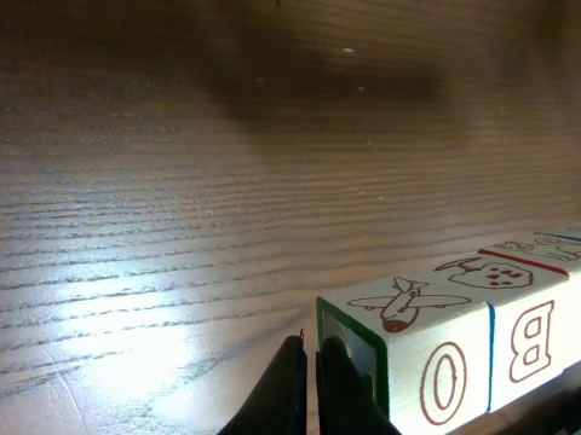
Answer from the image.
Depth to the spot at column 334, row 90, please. around 17.7 cm
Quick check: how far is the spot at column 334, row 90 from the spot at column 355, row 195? around 5.3 cm
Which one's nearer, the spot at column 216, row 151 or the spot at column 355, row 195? the spot at column 216, row 151
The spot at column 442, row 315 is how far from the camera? around 8.3 cm
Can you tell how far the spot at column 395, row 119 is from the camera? around 19.7 cm
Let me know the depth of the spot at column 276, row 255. around 19.0 cm
